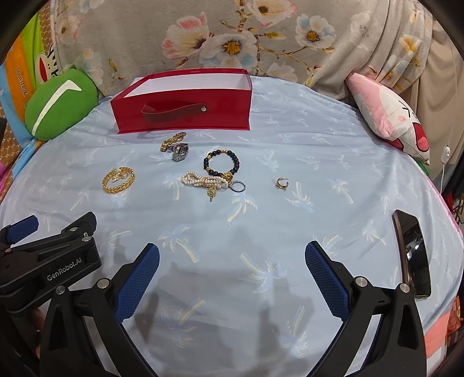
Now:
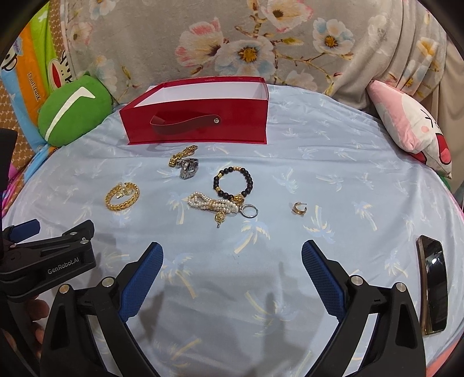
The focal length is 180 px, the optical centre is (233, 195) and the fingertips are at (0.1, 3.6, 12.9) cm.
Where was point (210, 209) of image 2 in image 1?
[203, 185]
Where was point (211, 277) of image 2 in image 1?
[209, 243]
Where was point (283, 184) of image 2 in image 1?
[266, 164]
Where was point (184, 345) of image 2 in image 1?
[190, 308]
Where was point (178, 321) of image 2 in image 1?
[183, 285]
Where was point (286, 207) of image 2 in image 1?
[270, 183]
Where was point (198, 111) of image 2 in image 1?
[187, 100]
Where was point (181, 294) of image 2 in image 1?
[183, 260]
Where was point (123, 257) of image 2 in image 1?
[125, 233]
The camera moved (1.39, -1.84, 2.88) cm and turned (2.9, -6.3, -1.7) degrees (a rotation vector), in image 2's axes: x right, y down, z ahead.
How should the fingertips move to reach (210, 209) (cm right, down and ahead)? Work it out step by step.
In image 1: (203, 185)
Lens distortion: small
Corrected for the turn = (203, 185) rotated by (-2.9, 6.3, 1.7) degrees = (223, 194)
Parallax in y = 194 - 209 = -15 px
Pixels from centre = 194 - 195 = -1 px
Depth = (focal length * move down - pixels from centre * move ahead) / parallax = (180 * (-1.84) - (-1) * 2.88) / (-15) = (-331.2 - (-2.88)) / (-15) = -328.32 / (-15) = 21.9 cm
Right of the camera = (x - centre x) * depth / focal length = (210 - 233) * 21.9 / 180 = -2.8 cm
Down from the camera = (y - centre y) * depth / focal length = (209 - 195) * 21.9 / 180 = 1.7 cm
From the fingertips = (right, down, depth) - fingertips = (-2.8, 1.7, 21.9) - (0.1, 3.6, 12.9) = (-2.9, -1.9, 9.0) cm
Would closing now pinch that exact spot? no
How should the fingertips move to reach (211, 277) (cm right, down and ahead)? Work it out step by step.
In image 1: (209, 243)
Lens distortion: too large to triangulate
Depth ~ 16.3 cm
Right of the camera ~ -2.1 cm
Down from the camera ~ 8.1 cm
From the fingertips = (right, down, depth) - fingertips = (-2.1, 8.1, 16.3) - (0.1, 3.6, 12.9) = (-2.2, 4.5, 3.4) cm
Would closing now pinch that exact spot? no
